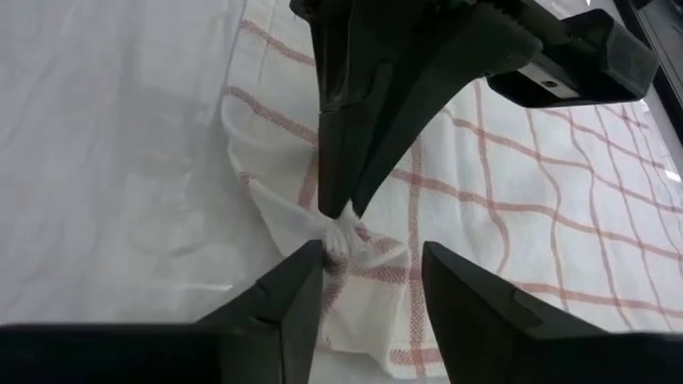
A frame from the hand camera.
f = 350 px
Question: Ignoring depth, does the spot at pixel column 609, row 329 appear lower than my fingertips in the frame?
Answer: yes

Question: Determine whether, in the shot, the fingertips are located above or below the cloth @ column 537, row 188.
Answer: below

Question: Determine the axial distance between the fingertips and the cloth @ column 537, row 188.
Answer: 0.135 meters

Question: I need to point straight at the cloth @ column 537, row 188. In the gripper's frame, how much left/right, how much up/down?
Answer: 0.128 meters right / 0.027 meters down

